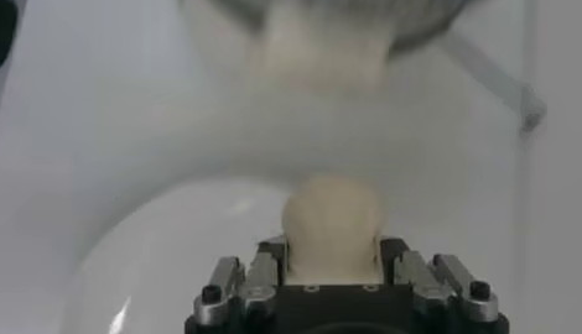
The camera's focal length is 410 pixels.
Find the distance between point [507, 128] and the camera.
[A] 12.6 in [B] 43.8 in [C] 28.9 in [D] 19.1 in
D
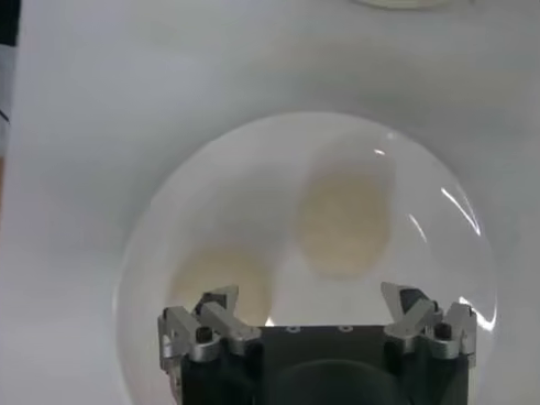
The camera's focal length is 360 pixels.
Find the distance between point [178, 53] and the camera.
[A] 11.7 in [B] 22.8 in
A
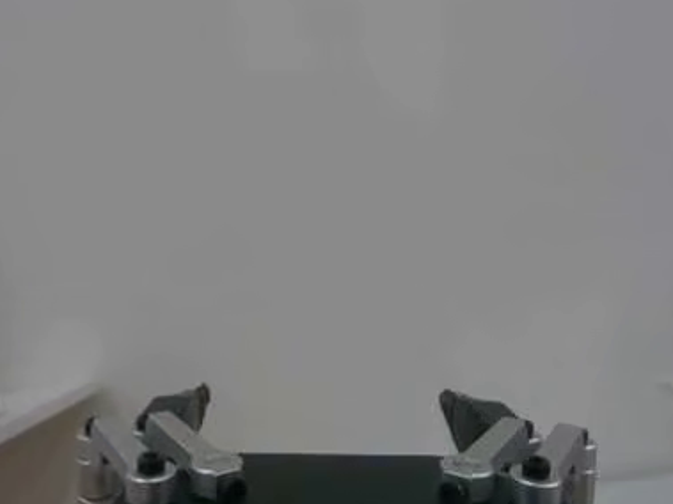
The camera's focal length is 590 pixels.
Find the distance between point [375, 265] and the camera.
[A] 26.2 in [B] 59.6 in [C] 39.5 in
A
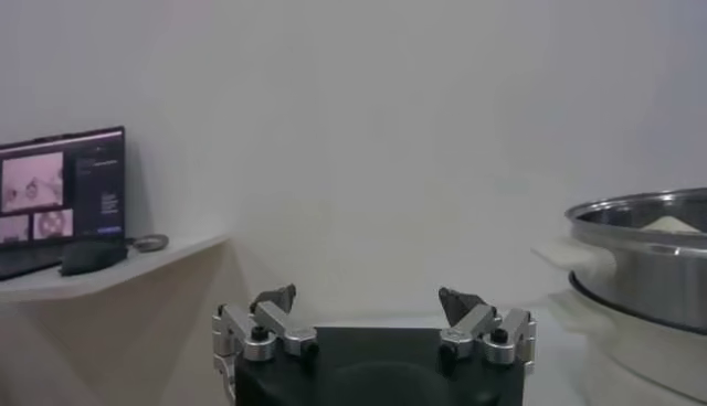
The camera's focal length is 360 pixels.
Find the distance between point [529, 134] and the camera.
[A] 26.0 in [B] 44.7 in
A
